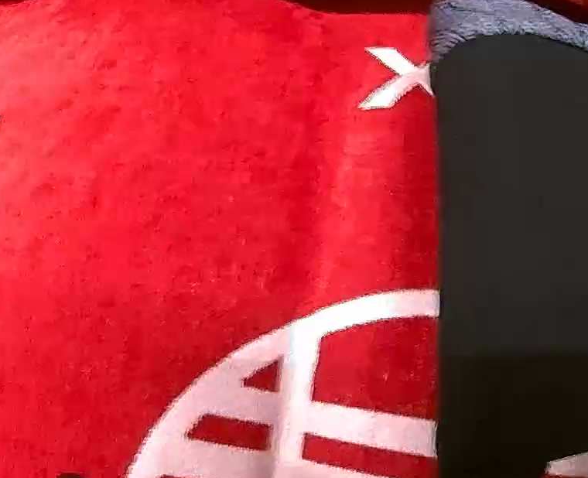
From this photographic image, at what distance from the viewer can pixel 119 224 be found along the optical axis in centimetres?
21.6

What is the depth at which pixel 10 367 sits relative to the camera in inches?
7.30

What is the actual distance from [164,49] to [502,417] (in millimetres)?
253

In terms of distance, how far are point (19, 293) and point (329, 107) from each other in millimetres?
191

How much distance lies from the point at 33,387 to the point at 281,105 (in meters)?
0.191

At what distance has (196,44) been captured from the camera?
0.263 metres

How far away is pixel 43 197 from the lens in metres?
0.218

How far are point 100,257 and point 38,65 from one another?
0.479 ft

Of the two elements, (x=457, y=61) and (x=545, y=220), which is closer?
(x=545, y=220)

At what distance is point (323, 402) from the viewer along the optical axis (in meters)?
0.206

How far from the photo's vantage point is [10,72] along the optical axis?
253 millimetres

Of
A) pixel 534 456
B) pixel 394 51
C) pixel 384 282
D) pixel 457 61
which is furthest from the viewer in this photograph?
pixel 394 51

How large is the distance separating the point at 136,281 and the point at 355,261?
0.339ft

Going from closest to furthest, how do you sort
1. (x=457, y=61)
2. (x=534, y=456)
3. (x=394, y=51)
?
(x=534, y=456) < (x=457, y=61) < (x=394, y=51)

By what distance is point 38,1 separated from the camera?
11.07 inches

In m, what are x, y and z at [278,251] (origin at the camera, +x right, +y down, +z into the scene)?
(-0.007, 0.006, 0.230)

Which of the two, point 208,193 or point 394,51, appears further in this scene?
point 394,51

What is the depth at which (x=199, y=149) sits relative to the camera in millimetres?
238

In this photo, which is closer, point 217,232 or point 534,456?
point 534,456

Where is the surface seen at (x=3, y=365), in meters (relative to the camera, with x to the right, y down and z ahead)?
(-0.134, 0.052, 0.185)

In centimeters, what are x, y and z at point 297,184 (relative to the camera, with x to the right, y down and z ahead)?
(0.2, -2.8, 24.6)

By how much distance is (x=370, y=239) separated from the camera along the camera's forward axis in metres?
0.233

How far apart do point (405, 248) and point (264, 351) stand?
83 millimetres
